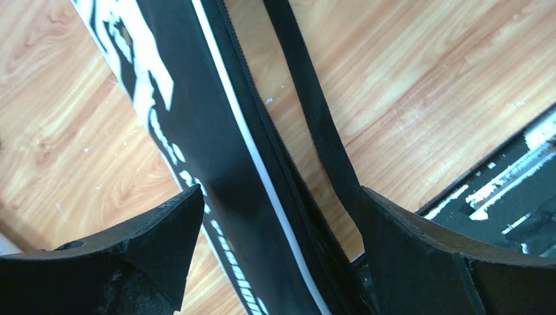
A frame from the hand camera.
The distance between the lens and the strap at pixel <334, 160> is 215 mm.
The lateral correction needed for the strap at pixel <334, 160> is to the right.
